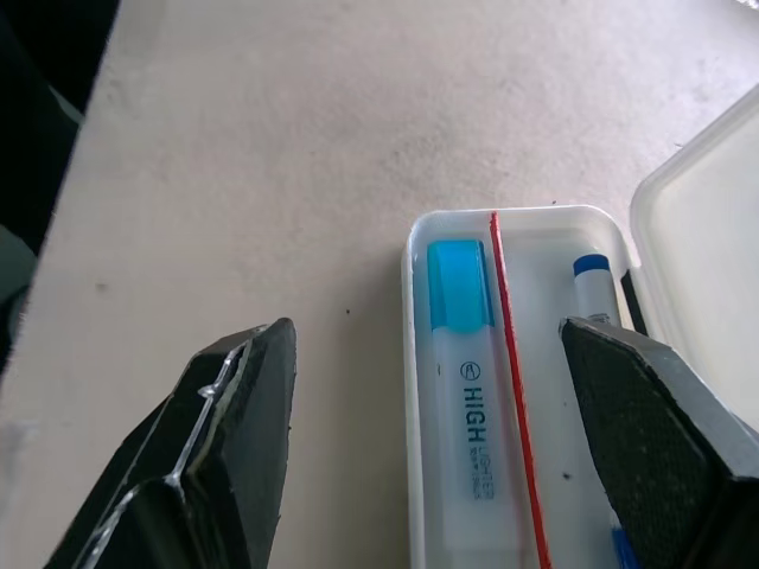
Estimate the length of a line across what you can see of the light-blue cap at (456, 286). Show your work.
Actual size: about 2.2 cm
Edges: (430, 288), (488, 284)
Size in pixels = sqrt((488 - 430)^2 + (288 - 284)^2) = 58 px
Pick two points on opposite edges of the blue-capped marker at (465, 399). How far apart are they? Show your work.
Actual size: about 2.1 cm
Edges: (437, 402), (497, 396)
Size in pixels = sqrt((497 - 437)^2 + (402 - 396)^2) = 60 px
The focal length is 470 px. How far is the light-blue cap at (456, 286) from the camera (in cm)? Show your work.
Depth = focal length * actual size / size in pixels = 470 * 2.2 / 58 = 17.8 cm
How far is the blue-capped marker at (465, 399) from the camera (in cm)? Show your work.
Depth = focal length * actual size / size in pixels = 470 * 2.1 / 60 = 16.4 cm
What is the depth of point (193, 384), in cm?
7.0
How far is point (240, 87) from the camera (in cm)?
25.1
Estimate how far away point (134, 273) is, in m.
0.21
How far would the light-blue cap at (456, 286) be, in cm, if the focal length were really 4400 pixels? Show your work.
Depth = focal length * actual size / size in pixels = 4400 * 2.2 / 58 = 166.9 cm
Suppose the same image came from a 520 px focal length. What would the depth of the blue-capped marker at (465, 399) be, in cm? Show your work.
Depth = focal length * actual size / size in pixels = 520 * 2.1 / 60 = 18.2 cm
